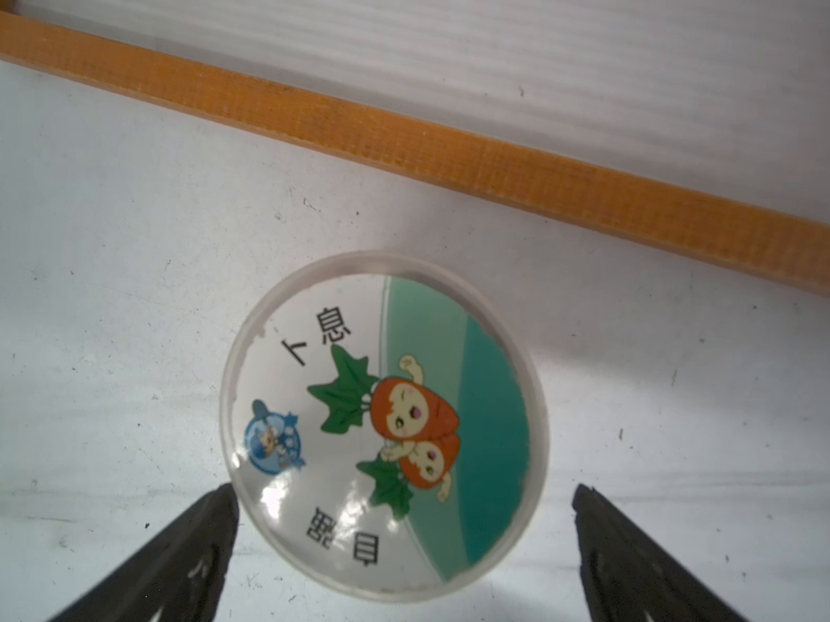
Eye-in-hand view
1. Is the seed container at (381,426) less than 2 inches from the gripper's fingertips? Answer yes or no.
Yes.
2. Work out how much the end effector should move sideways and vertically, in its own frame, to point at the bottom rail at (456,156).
Right by 0.8 inches, then up by 3.0 inches.
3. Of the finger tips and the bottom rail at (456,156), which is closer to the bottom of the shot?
The finger tips.
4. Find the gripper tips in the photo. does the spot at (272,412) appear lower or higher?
Higher.
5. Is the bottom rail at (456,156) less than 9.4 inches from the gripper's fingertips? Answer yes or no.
Yes.
